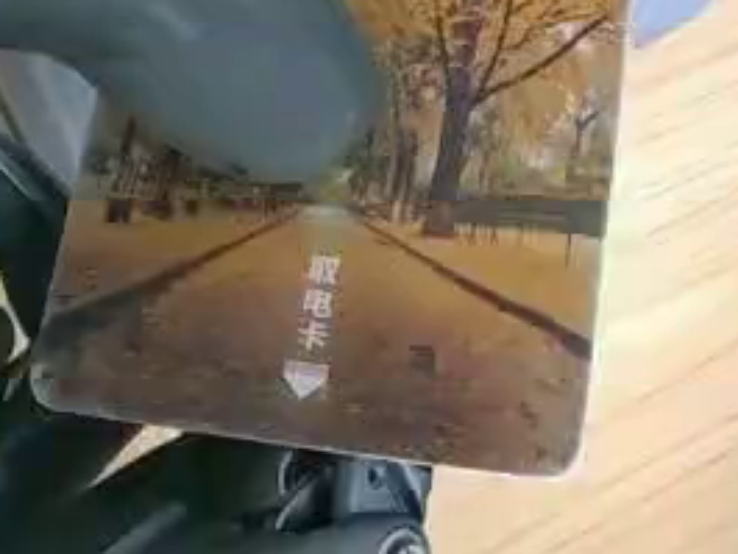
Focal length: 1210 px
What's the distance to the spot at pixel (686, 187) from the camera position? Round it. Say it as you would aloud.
ten inches
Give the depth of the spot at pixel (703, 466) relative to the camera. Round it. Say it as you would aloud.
eleven inches
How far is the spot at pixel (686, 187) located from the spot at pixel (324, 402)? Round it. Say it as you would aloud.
six inches
